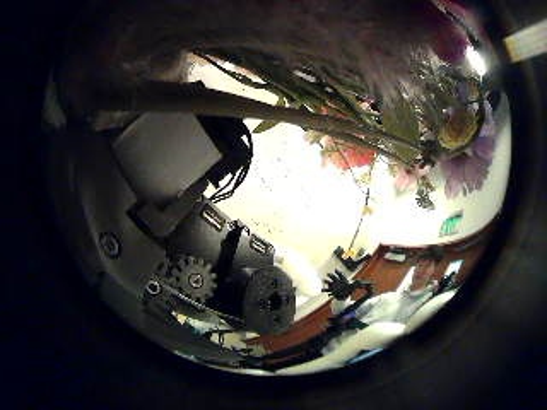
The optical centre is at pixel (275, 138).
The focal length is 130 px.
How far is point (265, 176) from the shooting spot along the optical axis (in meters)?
1.286

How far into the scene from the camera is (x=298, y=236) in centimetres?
105.4

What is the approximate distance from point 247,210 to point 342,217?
1040 millimetres

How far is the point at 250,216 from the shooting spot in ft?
3.580

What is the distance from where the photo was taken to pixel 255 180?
1.254m

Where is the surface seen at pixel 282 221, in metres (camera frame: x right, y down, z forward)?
(0.071, 0.791, 1.107)

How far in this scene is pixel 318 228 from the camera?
3.656ft

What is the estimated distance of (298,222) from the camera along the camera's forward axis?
3.660ft

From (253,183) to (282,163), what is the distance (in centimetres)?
37.5

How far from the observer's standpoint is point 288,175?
1327 millimetres

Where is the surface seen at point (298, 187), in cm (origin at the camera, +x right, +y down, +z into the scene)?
(23.6, 50.2, 128.4)

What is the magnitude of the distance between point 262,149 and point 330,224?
1111 mm

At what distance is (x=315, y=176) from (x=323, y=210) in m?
0.383

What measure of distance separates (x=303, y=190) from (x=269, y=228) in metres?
0.507

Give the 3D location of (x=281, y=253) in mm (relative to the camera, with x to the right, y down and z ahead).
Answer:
(54, 1090, 961)

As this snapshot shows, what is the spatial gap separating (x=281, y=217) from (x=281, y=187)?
11.96 inches

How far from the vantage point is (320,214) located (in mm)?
1182

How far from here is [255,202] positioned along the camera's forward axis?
1155 millimetres
